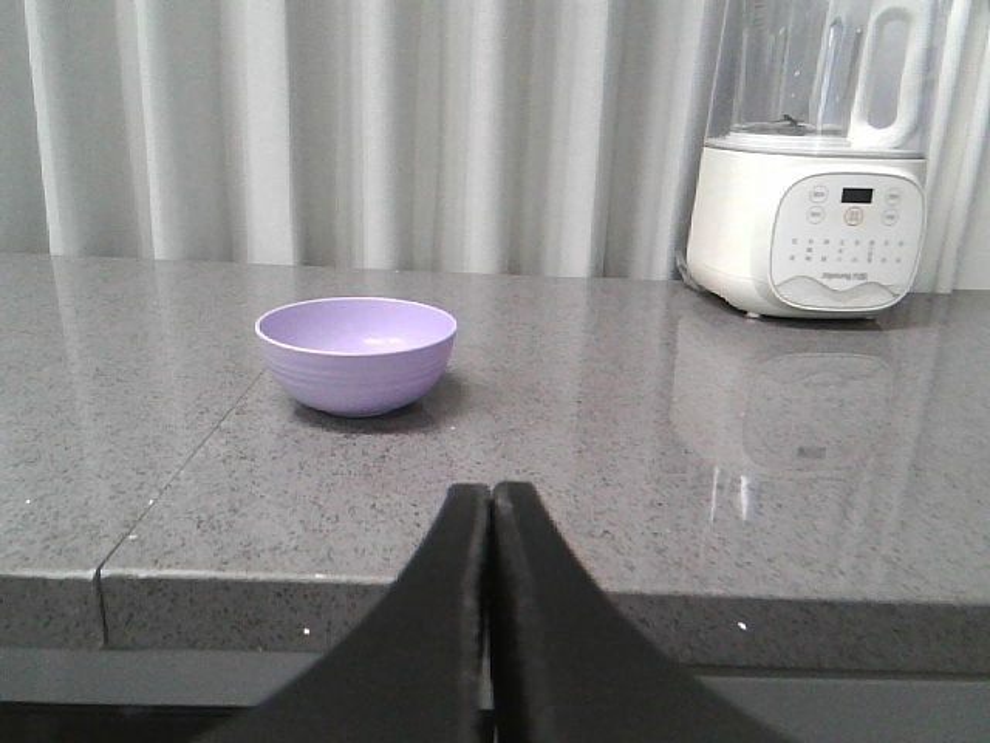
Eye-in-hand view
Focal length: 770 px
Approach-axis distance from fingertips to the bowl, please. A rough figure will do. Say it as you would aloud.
Thirty-three centimetres.
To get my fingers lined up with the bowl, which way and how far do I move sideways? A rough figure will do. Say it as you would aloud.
Left: eight centimetres.
